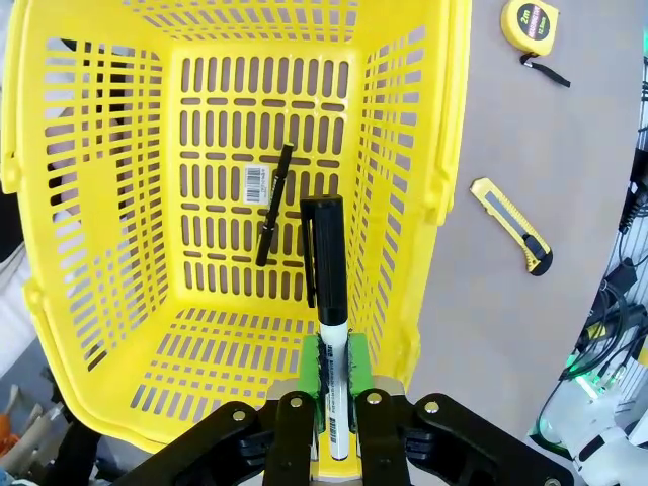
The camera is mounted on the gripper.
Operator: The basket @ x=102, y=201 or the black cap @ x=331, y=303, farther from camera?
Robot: The basket, I'd say.
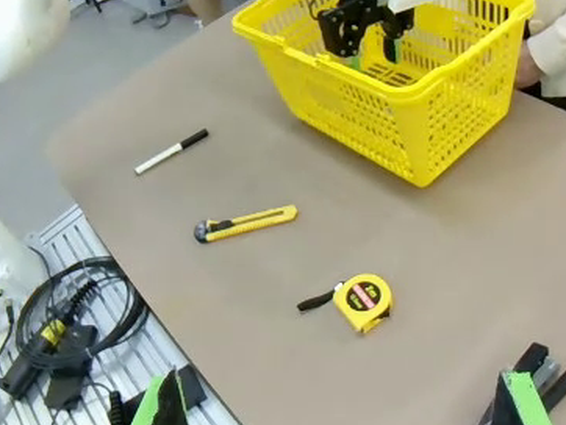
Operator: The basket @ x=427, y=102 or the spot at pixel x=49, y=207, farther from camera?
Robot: The spot at pixel x=49, y=207, I'd say.
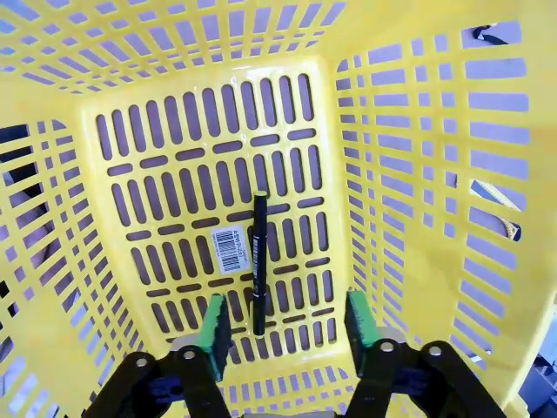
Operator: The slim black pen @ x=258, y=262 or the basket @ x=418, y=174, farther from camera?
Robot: The slim black pen, I'd say.
